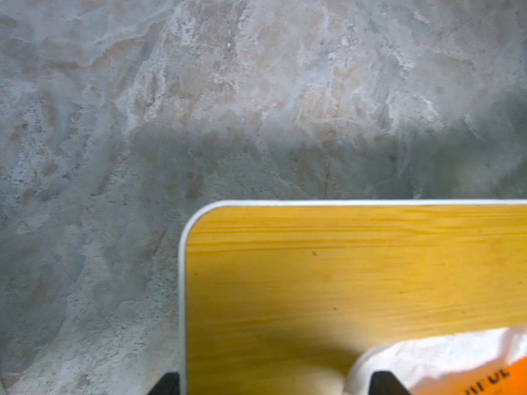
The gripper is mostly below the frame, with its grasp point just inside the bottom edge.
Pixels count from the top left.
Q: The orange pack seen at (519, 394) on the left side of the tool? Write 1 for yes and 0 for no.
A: 0
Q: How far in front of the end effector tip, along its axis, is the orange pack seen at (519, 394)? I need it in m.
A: approximately 0.011 meters
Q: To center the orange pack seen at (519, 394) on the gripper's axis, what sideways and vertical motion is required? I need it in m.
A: right 0.095 meters; down 0.021 meters
